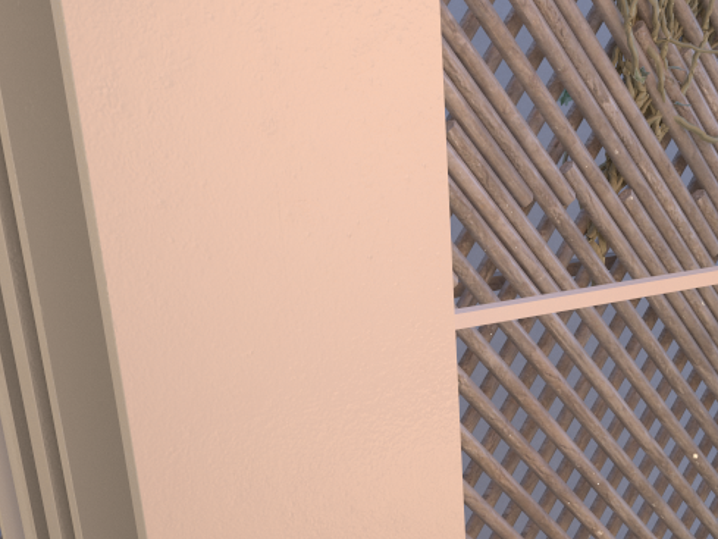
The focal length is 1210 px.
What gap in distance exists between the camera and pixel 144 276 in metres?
0.45

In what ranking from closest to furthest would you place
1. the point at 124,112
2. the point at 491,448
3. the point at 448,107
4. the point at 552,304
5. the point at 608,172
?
the point at 124,112
the point at 552,304
the point at 448,107
the point at 491,448
the point at 608,172

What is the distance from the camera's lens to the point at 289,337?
485mm

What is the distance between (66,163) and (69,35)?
9 cm

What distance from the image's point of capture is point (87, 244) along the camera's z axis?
20.6 inches

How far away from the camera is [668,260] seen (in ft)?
9.12

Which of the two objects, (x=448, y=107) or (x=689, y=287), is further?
(x=448, y=107)

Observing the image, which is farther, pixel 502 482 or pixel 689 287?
pixel 502 482

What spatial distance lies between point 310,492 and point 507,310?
21 centimetres

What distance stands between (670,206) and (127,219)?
2.44 metres

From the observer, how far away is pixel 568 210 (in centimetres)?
447

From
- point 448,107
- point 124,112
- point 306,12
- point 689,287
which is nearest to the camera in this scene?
point 124,112

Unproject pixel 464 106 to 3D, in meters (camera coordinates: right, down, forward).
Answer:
(0.19, -0.27, 2.39)

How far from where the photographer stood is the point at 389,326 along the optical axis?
508 millimetres

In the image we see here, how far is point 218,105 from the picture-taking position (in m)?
0.47

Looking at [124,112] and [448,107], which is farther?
[448,107]

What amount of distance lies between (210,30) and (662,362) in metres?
2.45

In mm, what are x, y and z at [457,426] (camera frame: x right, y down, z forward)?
(42, 65, 528)

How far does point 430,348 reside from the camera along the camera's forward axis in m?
0.52

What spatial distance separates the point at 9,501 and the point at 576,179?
2098mm

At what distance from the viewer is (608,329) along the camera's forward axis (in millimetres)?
2670

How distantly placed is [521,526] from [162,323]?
4.14 meters

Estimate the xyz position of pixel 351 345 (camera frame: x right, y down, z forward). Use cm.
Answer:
(0, 3, 50)
